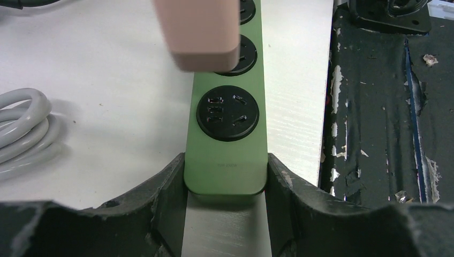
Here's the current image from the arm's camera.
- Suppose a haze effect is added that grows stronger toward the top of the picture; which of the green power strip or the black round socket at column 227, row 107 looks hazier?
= the black round socket
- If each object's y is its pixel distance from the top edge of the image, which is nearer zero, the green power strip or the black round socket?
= the black round socket
